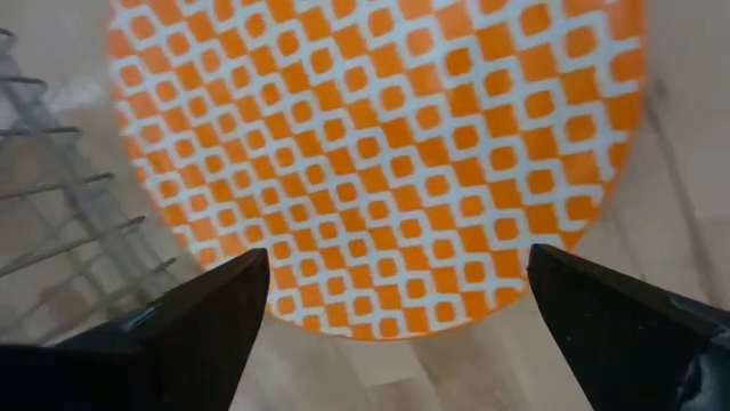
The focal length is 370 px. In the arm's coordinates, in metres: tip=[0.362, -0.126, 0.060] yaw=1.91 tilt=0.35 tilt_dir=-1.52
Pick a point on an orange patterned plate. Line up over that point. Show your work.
Orange patterned plate: at (386, 138)
Going straight down, the gripper lands at: (435, 216)
Gap right in the image ≈ -0.022 m
Gap up in the image ≈ 0.033 m
Image right, in the arm's axes = (cos(yaw), sin(yaw)) = (cos(1.91), sin(1.91)) = (-0.333, 0.943)
Image up, in the arm's axes = (-sin(yaw), cos(yaw)) = (-0.943, -0.333)
Move = gap right × image right + gap up × image up = -0.022 × (-0.333, 0.943) + 0.033 × (-0.943, -0.333) = (-0.024, -0.032) m
Goal = tip + move = (0.362, -0.126) + (-0.024, -0.032) = (0.338, -0.158) m
Length of the move = √((-0.024)² + (-0.032)²) = 0.040 m
Lined up before the move (within 0.02 m)? 0.040 ≥ 0.02, so no
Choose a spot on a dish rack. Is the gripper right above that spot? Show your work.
Dish rack: at (84, 272)
Going straight down, the gripper lands at: (435, 216)
Gap right in the image ≈ -0.242 m
Gap up in the image ≈ -0.065 m
Image right, in the arm's axes = (cos(yaw), sin(yaw)) = (cos(1.91), sin(1.91)) = (-0.333, 0.943)
Image up, in the arm's axes = (-sin(yaw), cos(yaw)) = (-0.943, -0.333)
Move = gap right × image right + gap up × image up = -0.242 × (-0.333, 0.943) + (-0.065) × (-0.943, -0.333) = (0.142, -0.207) m
Goal = tip + move = (0.362, -0.126) + (0.142, -0.207) = (0.504, -0.333) m
Length of the move = √(0.142² + (-0.207)²) = 0.251 m
Lined up (within 0.02 m)? 0.251 ≥ 0.02, so no
